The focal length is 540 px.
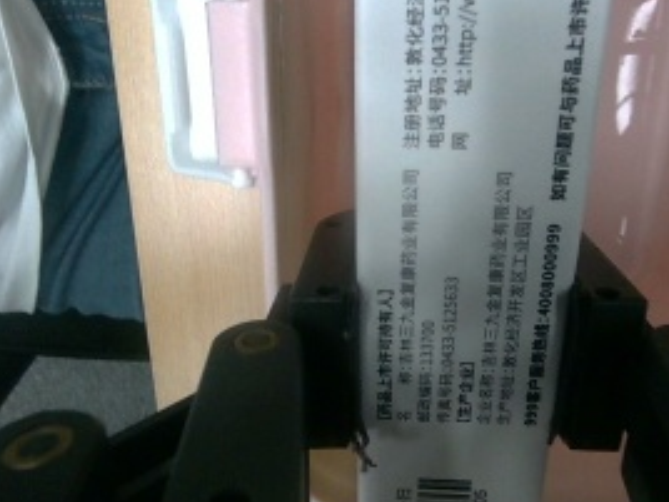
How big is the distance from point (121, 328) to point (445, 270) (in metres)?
0.439

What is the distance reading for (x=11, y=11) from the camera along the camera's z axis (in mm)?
240

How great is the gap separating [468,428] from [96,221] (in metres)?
0.288

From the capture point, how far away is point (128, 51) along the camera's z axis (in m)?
0.228

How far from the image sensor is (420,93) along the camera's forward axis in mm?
56

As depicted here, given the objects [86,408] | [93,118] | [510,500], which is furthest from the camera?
[86,408]

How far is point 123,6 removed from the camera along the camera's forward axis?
0.222 m

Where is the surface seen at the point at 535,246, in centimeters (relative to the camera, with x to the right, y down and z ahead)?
(2.3, -0.1, 6.1)

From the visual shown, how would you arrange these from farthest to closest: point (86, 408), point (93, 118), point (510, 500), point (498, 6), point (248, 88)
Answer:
point (86, 408) > point (93, 118) > point (248, 88) > point (510, 500) > point (498, 6)

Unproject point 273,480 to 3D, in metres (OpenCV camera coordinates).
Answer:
(-0.005, 0.021, 0.050)

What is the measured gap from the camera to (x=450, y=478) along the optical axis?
0.073 m

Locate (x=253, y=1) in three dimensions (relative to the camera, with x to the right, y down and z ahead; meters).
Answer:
(-0.015, -0.047, 0.102)

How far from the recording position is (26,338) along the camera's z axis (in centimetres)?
46.7

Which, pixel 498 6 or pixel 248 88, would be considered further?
pixel 248 88

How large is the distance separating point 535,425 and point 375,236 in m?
0.033

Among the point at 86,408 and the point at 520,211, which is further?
the point at 86,408

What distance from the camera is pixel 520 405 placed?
0.068 meters

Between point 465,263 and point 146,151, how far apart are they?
0.210 metres

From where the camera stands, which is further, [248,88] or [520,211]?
[248,88]

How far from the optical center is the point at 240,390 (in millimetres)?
62

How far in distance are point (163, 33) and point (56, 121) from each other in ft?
0.562

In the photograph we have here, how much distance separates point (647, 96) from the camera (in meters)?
0.211
